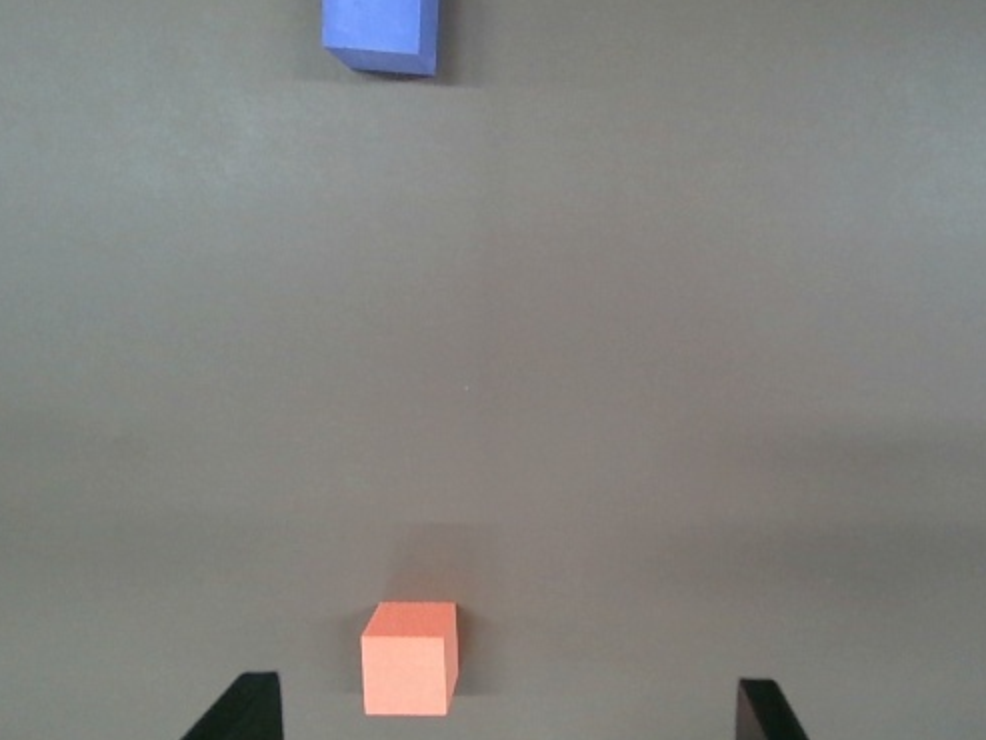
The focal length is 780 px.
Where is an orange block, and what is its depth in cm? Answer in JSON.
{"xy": [411, 659], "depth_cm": 55.5}
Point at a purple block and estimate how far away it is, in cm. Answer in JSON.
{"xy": [379, 7], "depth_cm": 46.4}
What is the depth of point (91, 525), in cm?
59.4
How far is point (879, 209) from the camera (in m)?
0.55
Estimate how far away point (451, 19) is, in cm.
52.1
